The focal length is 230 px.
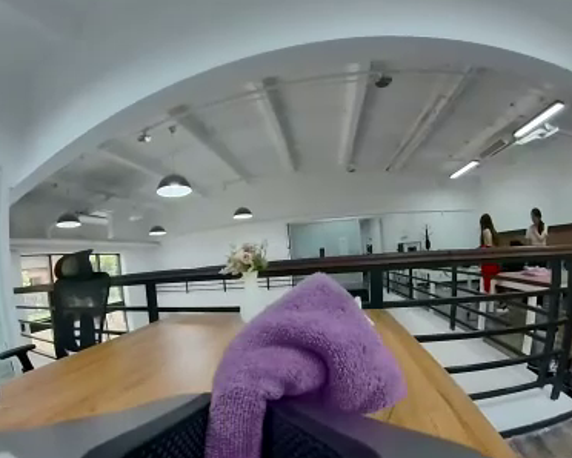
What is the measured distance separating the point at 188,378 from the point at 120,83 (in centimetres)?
207.8

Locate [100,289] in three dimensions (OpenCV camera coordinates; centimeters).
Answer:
(-100.5, 29.5, 98.3)

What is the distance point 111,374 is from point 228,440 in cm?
56.3

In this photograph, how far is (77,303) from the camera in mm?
953

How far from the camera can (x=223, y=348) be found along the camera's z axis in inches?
23.13

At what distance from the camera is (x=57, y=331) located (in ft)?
2.93

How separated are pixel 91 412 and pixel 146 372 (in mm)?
180

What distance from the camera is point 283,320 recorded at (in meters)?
0.10

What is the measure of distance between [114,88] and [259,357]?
86.99 inches

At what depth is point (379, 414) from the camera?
289mm

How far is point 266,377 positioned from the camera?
3.18 inches

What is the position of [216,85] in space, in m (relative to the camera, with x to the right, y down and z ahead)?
(-0.409, -0.948, 1.399)

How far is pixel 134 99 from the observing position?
1359mm

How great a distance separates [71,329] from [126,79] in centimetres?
183.0

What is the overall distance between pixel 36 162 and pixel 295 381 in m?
3.01

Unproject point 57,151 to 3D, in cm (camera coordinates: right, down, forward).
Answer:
(-195.6, -82.8, 148.4)

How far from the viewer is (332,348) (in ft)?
0.30

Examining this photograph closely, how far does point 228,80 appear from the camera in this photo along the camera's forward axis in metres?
1.38
